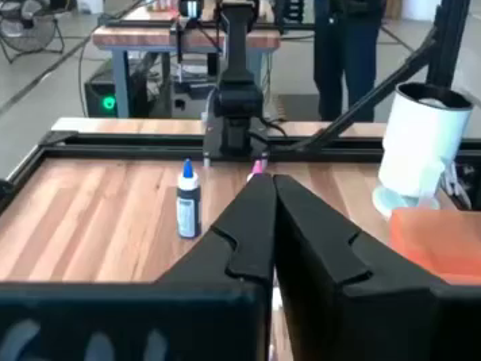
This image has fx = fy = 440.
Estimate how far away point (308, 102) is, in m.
2.962
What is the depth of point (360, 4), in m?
1.967
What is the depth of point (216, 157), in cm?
80.5
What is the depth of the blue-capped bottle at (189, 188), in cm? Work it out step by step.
True size ≈ 11.2 cm
Edges: (189, 160), (189, 238)
Size in the image = 238 − 160 = 78 px
Distance = focal length × true size / size in the image = 440 × 11.2 / 78 = 63.2 cm
